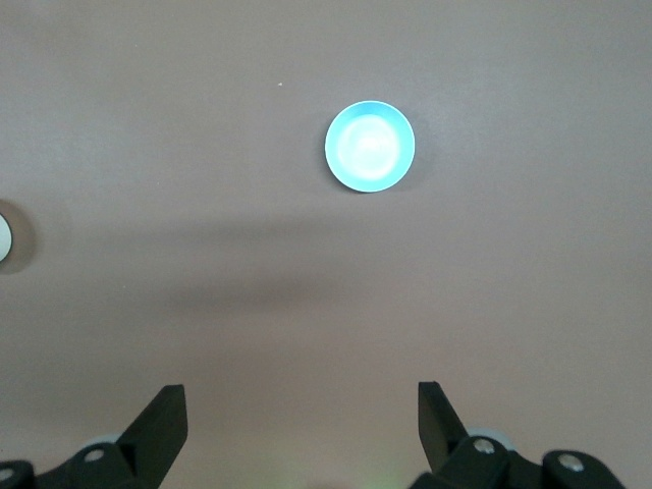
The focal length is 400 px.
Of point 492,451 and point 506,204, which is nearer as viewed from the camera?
point 492,451

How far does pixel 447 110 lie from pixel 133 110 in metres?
0.456

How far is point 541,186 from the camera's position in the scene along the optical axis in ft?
1.870

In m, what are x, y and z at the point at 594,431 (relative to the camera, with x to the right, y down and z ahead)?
(0.432, 0.301, 0.634)

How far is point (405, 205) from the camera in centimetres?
58.5

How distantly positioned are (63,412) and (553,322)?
0.820 m

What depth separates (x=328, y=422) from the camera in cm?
64.8

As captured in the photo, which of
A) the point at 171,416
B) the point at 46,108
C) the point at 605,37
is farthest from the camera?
the point at 46,108

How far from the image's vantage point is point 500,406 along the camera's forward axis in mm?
634

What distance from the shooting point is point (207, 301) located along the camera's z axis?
621mm

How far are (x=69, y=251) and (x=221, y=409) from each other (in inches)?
13.86

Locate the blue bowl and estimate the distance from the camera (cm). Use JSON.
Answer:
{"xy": [369, 145], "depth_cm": 56.5}

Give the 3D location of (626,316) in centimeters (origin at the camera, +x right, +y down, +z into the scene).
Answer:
(45.6, 10.8, 59.8)

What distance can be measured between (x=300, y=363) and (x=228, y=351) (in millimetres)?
116

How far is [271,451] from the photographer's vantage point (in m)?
0.663

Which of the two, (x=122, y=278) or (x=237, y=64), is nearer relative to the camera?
(x=237, y=64)

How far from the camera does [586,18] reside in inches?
20.81

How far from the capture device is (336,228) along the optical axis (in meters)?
0.595
